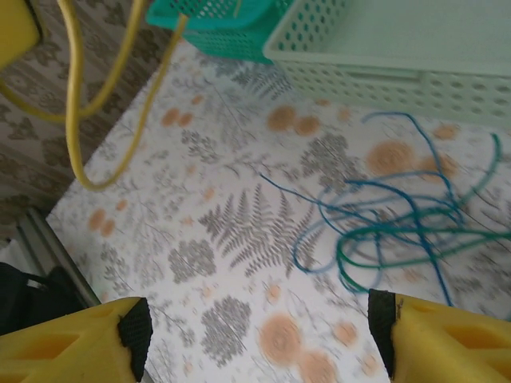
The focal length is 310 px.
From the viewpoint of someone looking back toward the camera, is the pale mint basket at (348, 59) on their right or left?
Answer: left
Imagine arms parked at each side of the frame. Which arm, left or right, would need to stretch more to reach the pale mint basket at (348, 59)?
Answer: left
